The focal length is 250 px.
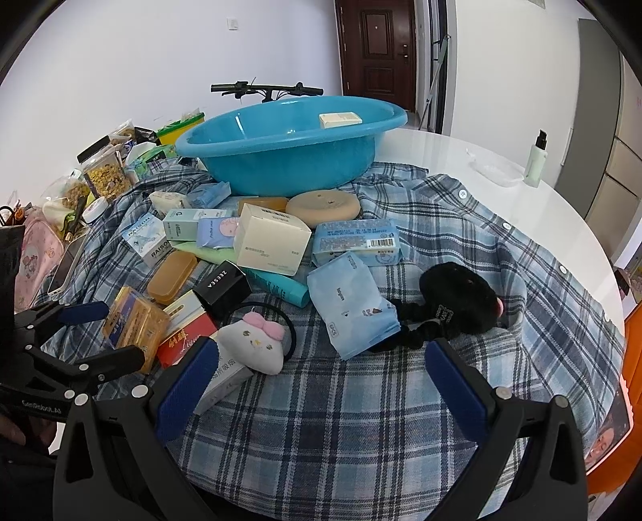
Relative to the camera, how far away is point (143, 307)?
0.153m

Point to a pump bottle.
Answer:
(536, 160)

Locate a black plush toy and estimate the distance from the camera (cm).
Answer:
[461,296], 14.8 cm

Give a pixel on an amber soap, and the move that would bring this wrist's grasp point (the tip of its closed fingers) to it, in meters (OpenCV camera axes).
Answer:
[173, 276], offset (-0.152, -0.028, 0.091)

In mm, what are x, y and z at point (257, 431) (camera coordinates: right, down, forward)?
(-43, 111, 137)

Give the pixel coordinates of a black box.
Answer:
(220, 289)

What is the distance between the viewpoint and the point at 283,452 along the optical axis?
12.7 cm

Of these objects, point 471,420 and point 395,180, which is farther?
point 395,180

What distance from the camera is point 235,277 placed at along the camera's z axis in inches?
7.91

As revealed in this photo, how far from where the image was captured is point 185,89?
2.582 ft

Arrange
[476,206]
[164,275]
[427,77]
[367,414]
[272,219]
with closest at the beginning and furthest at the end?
1. [367,414]
2. [272,219]
3. [164,275]
4. [476,206]
5. [427,77]

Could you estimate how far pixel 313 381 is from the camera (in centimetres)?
15.7

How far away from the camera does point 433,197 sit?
28.7cm

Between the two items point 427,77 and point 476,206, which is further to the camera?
point 427,77

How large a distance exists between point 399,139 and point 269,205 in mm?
371

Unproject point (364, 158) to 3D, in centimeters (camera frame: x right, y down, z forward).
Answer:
(5.6, -14.2, 29.2)

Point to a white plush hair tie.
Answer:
(257, 341)

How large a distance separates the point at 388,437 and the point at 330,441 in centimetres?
3.8

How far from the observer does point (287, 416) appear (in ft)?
0.470

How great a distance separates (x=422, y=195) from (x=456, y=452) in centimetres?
27.1

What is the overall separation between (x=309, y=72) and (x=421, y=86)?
176.8 cm

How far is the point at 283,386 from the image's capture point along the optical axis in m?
0.156

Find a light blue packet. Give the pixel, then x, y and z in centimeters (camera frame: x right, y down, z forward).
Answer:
(349,301), at (1.9, 2.1, 15.9)
